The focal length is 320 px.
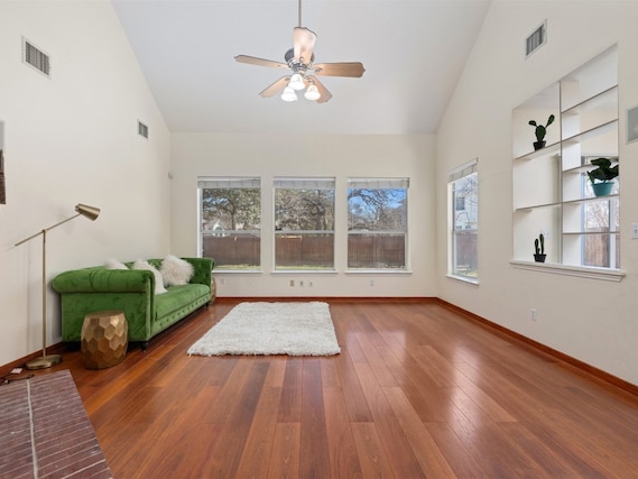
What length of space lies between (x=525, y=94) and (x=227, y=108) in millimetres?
4228

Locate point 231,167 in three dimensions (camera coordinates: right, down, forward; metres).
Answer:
(-1.59, -1.30, 5.73)

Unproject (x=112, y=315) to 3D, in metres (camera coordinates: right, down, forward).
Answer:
(-1.83, 0.67, 2.77)

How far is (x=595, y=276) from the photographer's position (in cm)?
264

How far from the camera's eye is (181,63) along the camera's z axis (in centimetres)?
467

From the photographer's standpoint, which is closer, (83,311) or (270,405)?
(270,405)

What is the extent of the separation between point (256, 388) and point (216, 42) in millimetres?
4489

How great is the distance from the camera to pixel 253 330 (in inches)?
146

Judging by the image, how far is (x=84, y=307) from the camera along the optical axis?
3066 mm

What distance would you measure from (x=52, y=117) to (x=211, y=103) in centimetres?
254

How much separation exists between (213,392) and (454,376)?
1.88 metres

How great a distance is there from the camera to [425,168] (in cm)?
580

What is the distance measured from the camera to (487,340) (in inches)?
140

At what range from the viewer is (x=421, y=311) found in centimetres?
499

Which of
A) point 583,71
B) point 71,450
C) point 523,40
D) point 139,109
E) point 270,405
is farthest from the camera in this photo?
point 139,109

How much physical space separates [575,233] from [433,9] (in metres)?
3.23

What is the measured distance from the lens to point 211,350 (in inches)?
120

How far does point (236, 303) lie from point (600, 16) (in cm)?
545

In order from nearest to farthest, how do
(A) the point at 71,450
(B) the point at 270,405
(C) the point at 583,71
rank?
(A) the point at 71,450
(B) the point at 270,405
(C) the point at 583,71

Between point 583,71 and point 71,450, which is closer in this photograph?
point 71,450

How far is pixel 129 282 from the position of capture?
3025 mm

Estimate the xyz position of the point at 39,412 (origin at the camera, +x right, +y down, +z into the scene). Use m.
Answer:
(-1.55, 0.96, 1.73)
